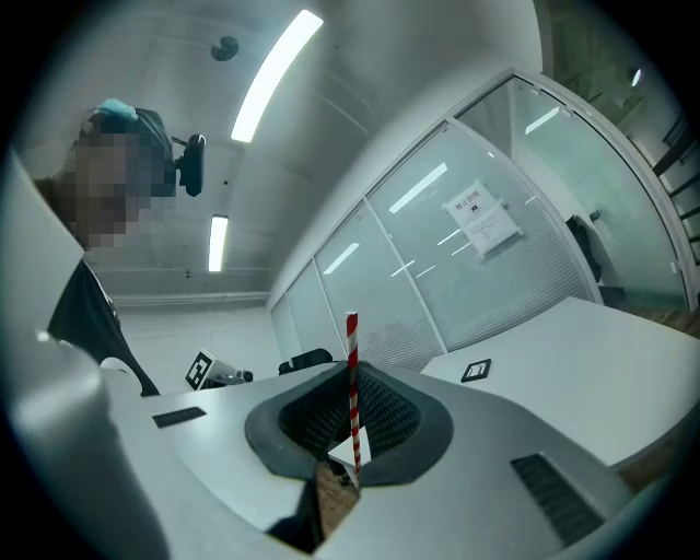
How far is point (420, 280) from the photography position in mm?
1265

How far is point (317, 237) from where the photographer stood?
2185mm

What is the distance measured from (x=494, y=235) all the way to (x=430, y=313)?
0.726 metres

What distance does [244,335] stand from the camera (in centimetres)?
300.1

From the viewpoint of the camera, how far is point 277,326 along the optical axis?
322.7 cm

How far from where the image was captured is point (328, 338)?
6.699 feet

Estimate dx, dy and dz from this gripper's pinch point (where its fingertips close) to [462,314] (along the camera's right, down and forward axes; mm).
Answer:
(786, 200, 933)

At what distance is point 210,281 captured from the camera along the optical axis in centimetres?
292.4

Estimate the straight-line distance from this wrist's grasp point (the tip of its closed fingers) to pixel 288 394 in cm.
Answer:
4.8

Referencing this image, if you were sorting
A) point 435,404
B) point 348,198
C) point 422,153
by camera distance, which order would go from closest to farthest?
point 435,404, point 422,153, point 348,198

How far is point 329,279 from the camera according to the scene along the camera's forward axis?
2041mm

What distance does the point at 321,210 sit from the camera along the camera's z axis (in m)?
2.152

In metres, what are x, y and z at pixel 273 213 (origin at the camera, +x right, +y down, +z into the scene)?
(-1.408, -1.166, 2.674)

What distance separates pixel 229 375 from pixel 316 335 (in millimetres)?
2145

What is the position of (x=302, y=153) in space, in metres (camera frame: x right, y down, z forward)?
(-0.738, -1.838, 2.022)

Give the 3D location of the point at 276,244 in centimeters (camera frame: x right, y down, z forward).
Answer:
(-158.0, -71.3, 318.8)

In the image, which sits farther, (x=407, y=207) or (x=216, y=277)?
(x=216, y=277)

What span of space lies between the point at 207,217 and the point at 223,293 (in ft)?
4.912

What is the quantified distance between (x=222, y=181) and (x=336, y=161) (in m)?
1.752

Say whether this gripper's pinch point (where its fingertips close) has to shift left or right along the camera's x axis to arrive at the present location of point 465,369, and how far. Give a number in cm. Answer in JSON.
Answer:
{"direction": "right", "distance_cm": 56.0}

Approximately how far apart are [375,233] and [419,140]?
3.215ft

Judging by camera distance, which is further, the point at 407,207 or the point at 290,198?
the point at 290,198

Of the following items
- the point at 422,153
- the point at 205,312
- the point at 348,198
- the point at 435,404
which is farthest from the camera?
the point at 205,312

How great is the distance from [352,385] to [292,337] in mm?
3009

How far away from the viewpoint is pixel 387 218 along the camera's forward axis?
4.822 feet

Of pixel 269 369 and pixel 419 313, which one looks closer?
pixel 419 313

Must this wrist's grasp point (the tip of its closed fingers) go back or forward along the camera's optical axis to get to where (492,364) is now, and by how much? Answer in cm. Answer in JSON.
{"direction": "forward", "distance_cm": 43.5}
